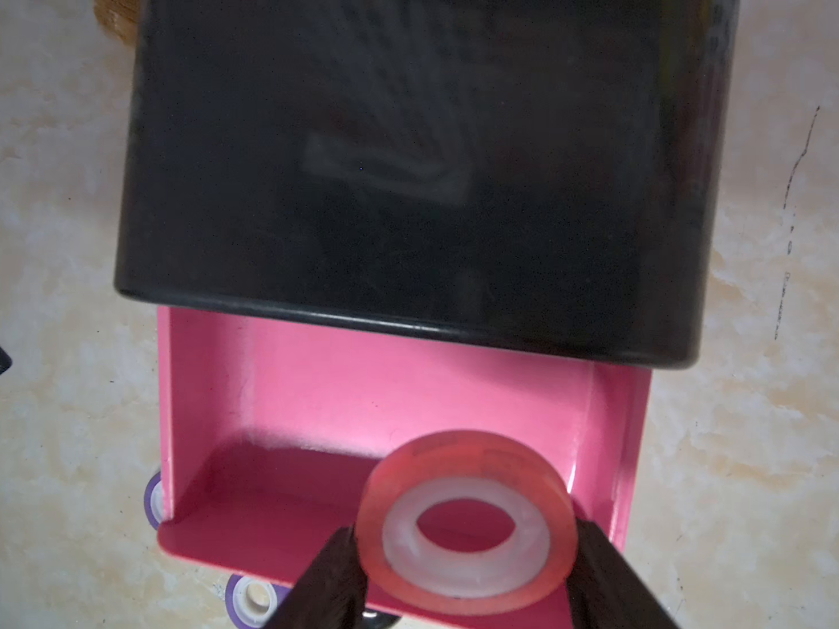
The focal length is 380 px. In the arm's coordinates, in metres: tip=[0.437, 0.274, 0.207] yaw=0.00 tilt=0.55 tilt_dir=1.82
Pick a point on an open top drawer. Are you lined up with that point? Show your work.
Open top drawer: at (290, 409)
Spot straight below the gripper: (501, 429)
Offset right in the image ~ -0.088 m
Offset up in the image ~ 0.026 m
Image right, in the arm's axes = (cos(yaw), sin(yaw)) = (cos(0.00), sin(0.00)) = (1.000, 0.000)
Image up, in the arm's axes = (-sin(yaw), cos(yaw)) = (0.000, 1.000)
Move = offset right * image right + offset up * image up = -0.088 * (1.000, 0.000) + 0.026 * (0.000, 1.000) = (-0.088, 0.026) m
Target = tip + move = (0.437, 0.274) + (-0.088, 0.026) = (0.349, 0.300) m
Distance to move = sqrt((-0.088)**2 + 0.026**2) = 0.092 m
Lined up (within 0.02 m)? 0.092 >= 0.02, so no
